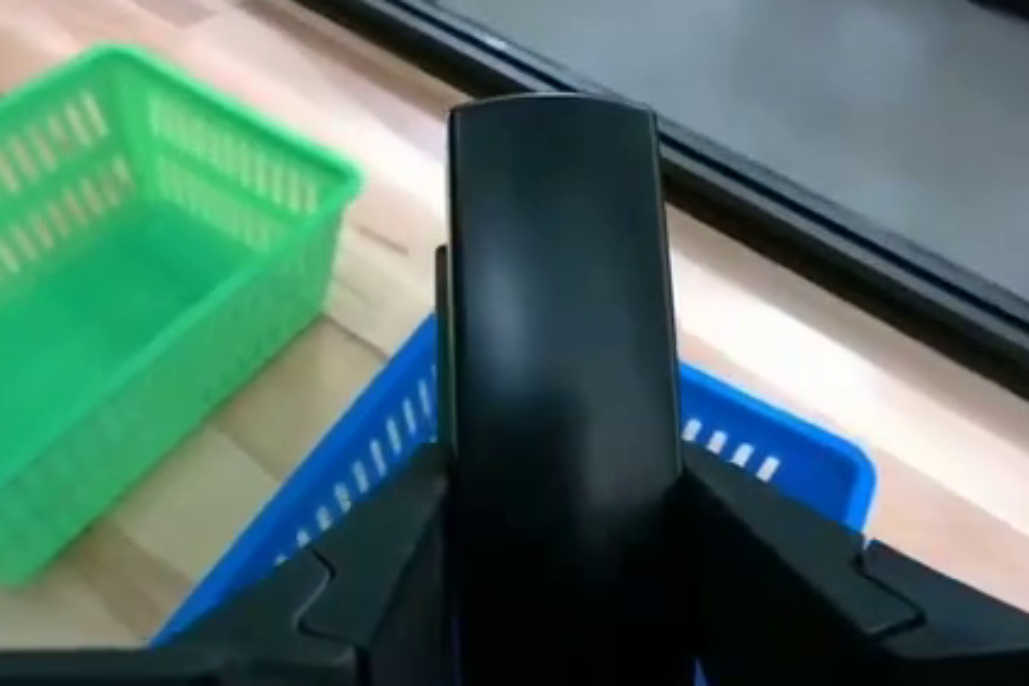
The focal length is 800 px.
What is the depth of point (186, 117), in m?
0.264
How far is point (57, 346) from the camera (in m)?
0.254
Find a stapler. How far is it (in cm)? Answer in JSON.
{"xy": [555, 380], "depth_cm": 9.1}
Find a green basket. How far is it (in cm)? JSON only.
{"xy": [23, 334], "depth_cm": 25.4}
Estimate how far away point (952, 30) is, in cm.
190.4
